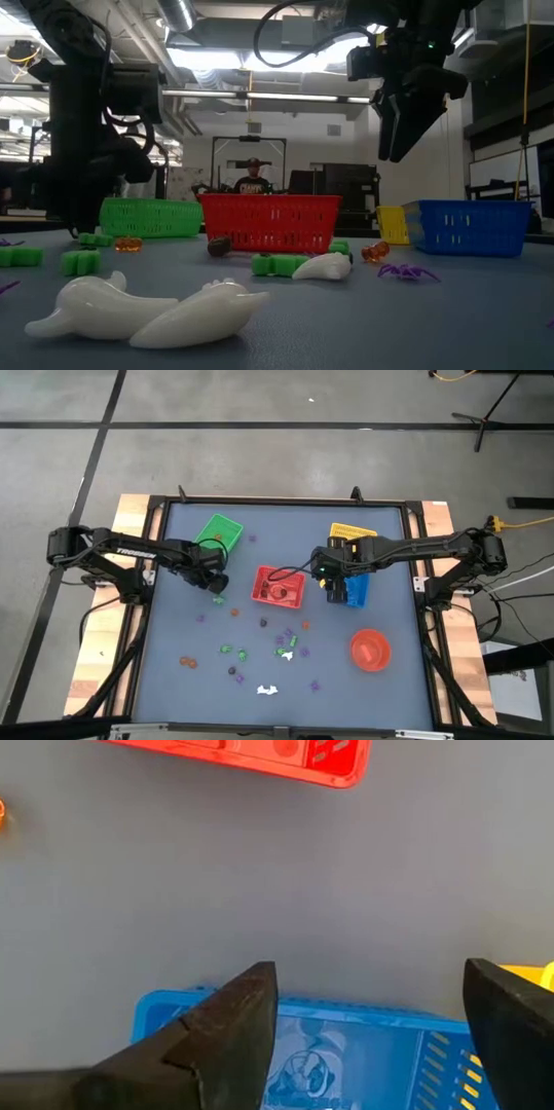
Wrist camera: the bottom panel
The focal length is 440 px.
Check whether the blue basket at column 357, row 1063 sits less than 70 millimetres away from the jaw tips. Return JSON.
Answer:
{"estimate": false}
